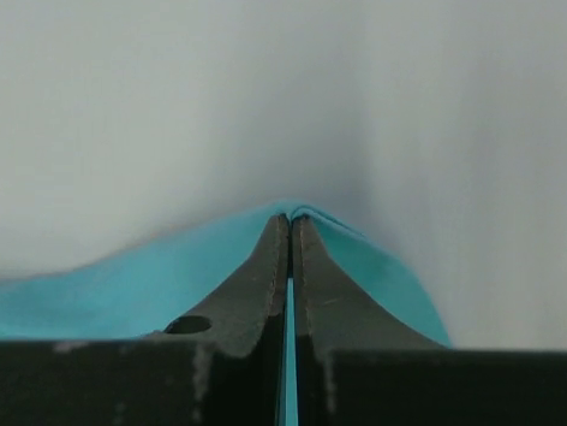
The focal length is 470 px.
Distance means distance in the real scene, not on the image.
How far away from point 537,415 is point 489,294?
0.743 feet

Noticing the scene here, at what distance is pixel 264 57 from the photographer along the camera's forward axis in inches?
10.83

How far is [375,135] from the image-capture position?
0.863 ft

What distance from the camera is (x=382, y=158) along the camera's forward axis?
262mm

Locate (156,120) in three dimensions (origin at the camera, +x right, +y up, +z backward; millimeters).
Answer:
(-75, 54, -281)

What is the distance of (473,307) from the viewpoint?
0.244 m

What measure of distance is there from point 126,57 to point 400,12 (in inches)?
6.42

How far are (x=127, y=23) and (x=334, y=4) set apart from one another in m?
0.125

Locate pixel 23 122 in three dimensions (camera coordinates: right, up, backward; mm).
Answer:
(-163, 57, -297)

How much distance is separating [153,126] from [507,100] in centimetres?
20.1

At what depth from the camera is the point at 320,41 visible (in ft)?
0.887

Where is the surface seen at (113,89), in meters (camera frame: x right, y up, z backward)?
(-0.103, 0.074, -0.288)

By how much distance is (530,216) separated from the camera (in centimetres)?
25.2

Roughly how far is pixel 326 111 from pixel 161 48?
4.22 inches

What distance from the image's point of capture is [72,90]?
0.962 feet

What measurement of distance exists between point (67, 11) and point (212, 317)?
0.925 ft

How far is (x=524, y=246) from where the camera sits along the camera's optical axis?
0.819ft

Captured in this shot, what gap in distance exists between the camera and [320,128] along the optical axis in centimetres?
26.6
